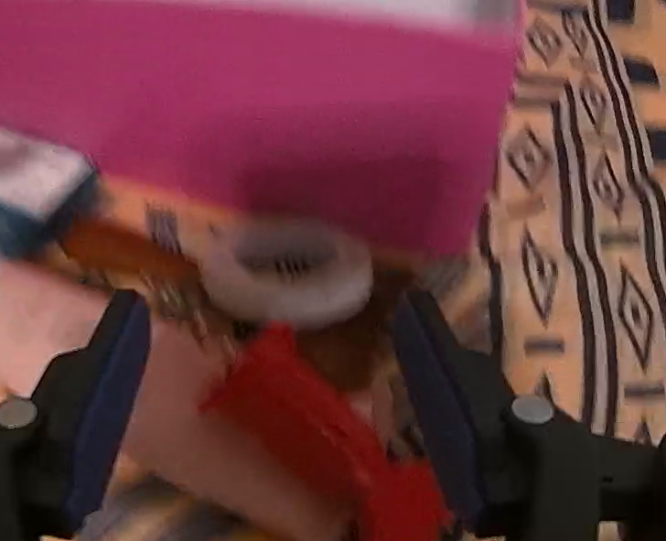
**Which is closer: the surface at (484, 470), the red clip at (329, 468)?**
surface at (484, 470)

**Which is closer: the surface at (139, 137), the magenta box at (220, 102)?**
magenta box at (220, 102)

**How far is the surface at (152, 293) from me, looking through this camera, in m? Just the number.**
0.221

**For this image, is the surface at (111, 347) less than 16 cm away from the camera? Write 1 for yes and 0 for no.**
1

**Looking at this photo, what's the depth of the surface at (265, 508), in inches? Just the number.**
6.4

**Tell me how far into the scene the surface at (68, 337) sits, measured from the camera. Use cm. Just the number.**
17.9

